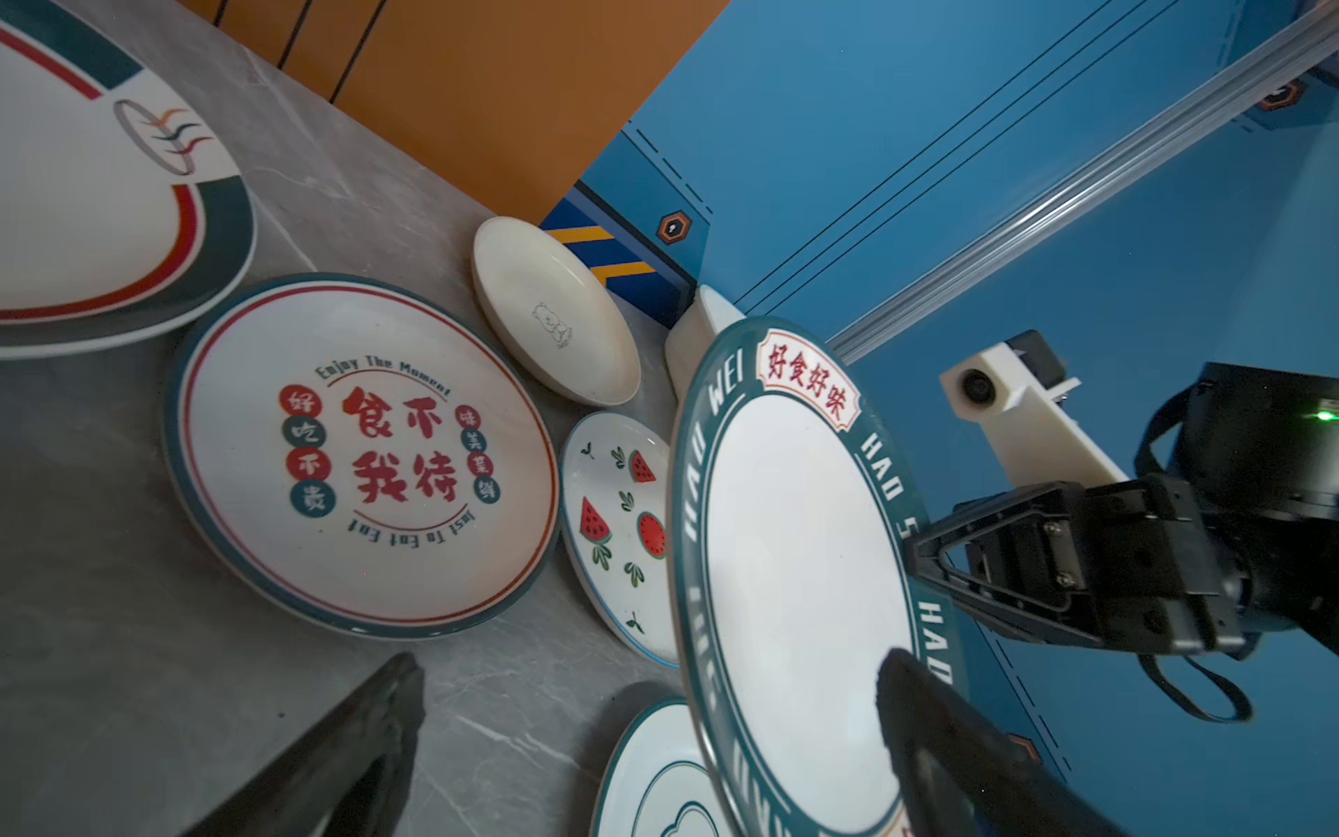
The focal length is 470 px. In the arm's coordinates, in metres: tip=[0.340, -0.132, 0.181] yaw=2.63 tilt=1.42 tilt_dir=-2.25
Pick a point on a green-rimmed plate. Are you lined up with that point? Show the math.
Green-rimmed plate: pixel (797, 507)
Spot straight below the gripper: (295, 834)
Offset right in the picture ≈ 0.070 m
Offset up in the picture ≈ 0.076 m
Picture right, in the arm's axes = (cos(yaw), sin(yaw)) = (cos(2.63), sin(2.63)) = (-0.872, 0.490)
Picture up, in the arm's axes = (-sin(yaw), cos(yaw)) = (-0.490, -0.872)
Move = offset right × picture right + offset up × picture up = 0.070 × (-0.872, 0.490) + 0.076 × (-0.490, -0.872) = (-0.098, -0.032) m
Goal = tip + move = (0.340, -0.132) + (-0.098, -0.032) = (0.242, -0.164) m
Length of the move = √((-0.098)² + (-0.032)²) = 0.103 m
Lined up (within 0.02 m)? 0.103 ≥ 0.02, so no
